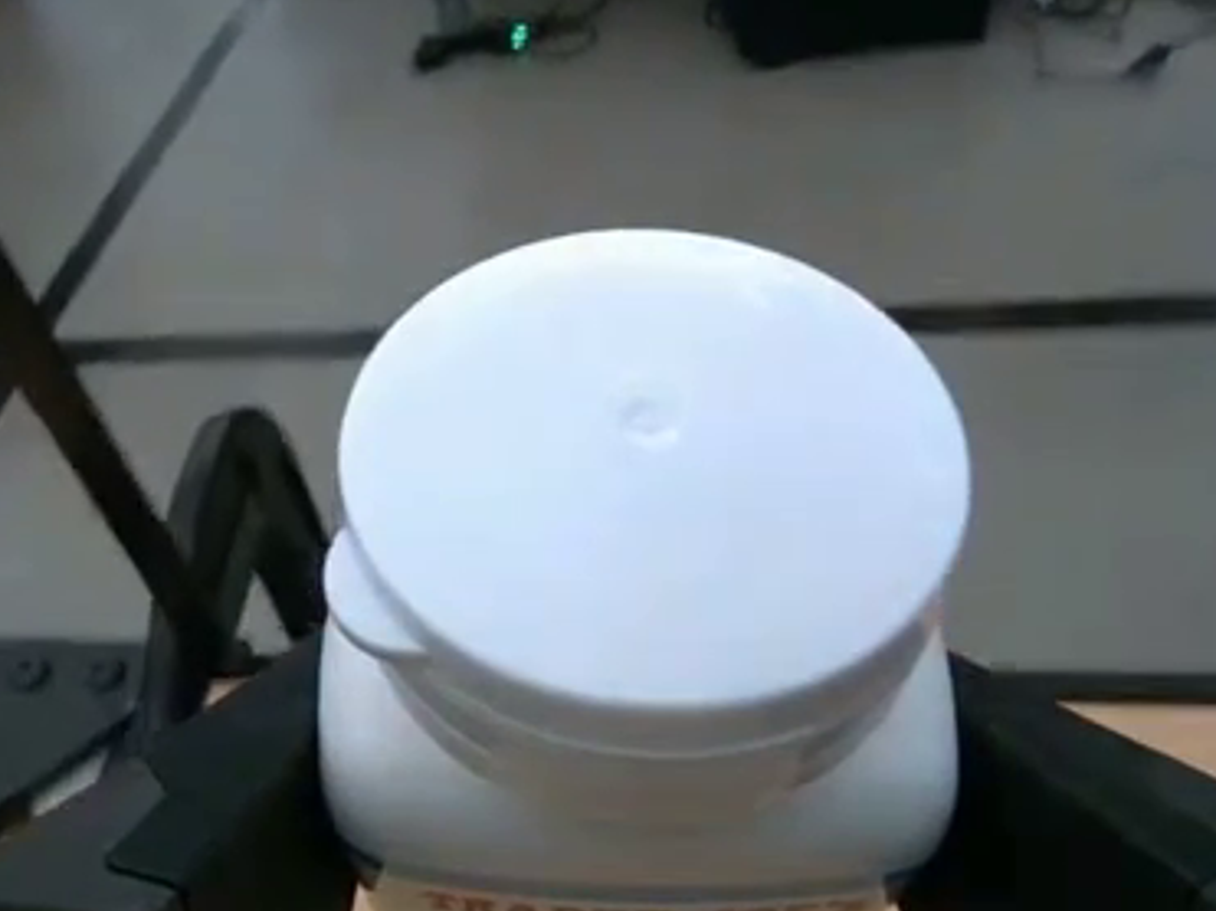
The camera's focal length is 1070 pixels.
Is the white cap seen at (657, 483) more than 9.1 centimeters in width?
nope

